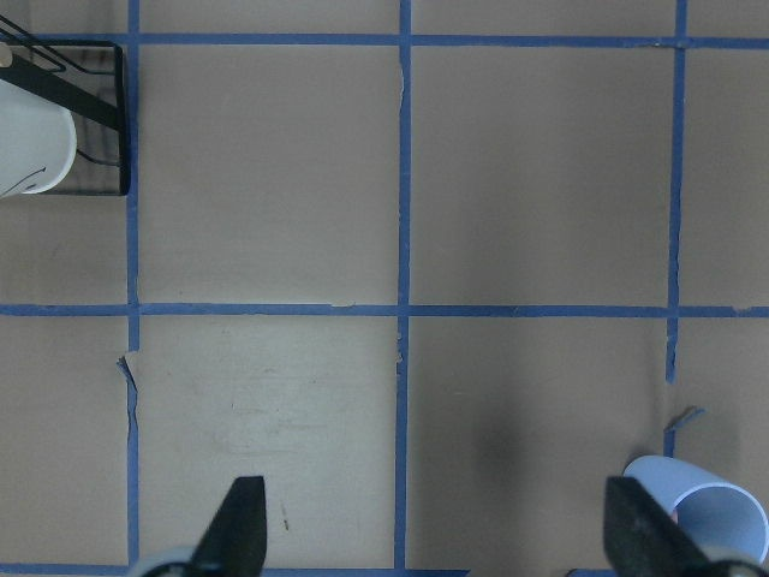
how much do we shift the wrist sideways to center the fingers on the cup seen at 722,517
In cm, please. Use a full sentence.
Centering the tool tip on the cup seen at 722,517 calls for a sideways translation of 25.1cm to the right.
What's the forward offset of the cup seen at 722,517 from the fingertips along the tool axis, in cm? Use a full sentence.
Ignoring sideways offset, the cup seen at 722,517 is ahead of the fingertips along the tool axis by 26.5cm.
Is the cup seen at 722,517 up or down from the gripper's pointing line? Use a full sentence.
In gripper coordinates, the vertical direction toward the cup seen at 722,517 is down.
